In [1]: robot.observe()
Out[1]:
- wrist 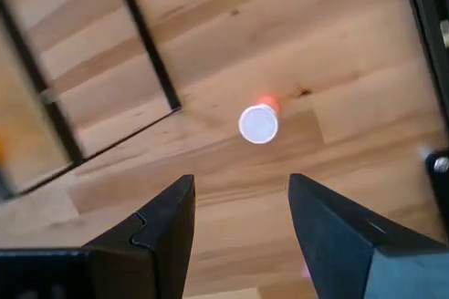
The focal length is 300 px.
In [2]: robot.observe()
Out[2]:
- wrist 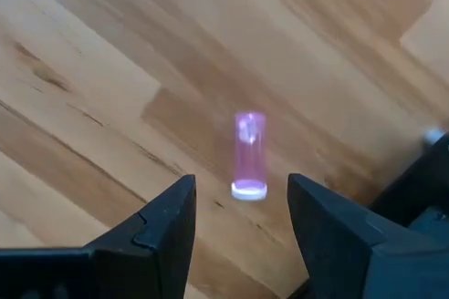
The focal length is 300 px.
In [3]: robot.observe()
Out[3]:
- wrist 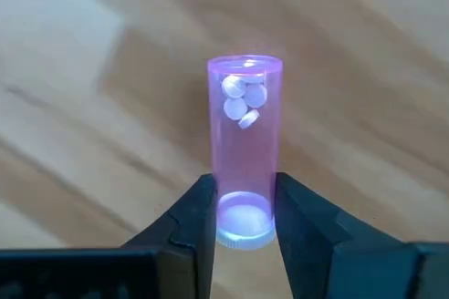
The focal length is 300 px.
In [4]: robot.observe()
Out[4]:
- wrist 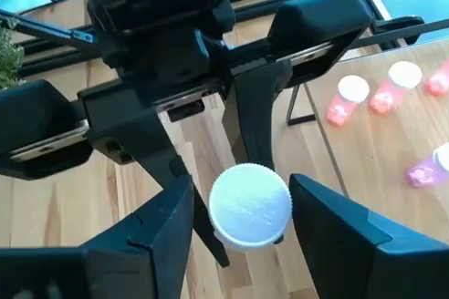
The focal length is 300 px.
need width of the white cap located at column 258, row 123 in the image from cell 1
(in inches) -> Somewhere near 1.0 inches.
